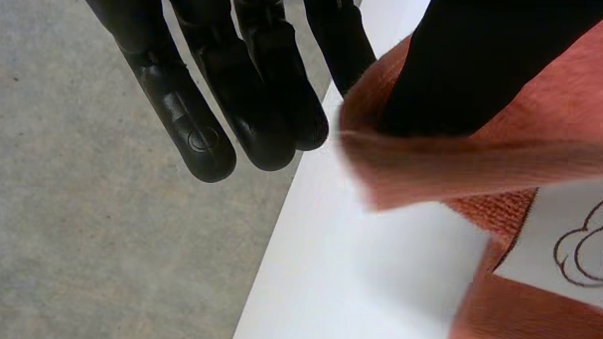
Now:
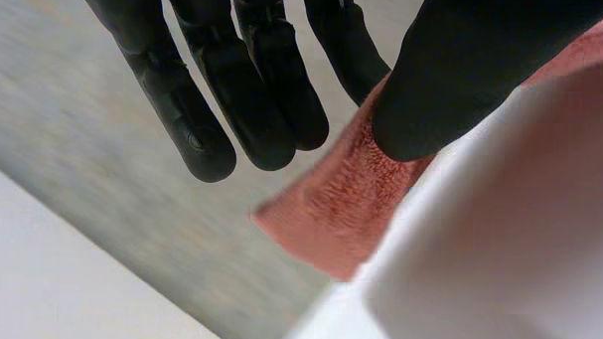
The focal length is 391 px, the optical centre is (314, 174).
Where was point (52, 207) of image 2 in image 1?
out of view
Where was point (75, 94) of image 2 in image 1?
out of view
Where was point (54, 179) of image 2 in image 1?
out of view
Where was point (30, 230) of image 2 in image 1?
out of view
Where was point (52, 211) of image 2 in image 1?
out of view
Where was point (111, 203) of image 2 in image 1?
out of view
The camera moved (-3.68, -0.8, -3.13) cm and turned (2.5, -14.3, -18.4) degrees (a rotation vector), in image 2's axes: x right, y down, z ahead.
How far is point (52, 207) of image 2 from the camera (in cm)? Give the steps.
In image 1: out of view, so can't triangulate
Depth by eye ≈ 56.2 cm
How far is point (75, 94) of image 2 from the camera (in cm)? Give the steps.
In image 1: out of view, so can't triangulate
Depth by eye ≈ 55.6 cm
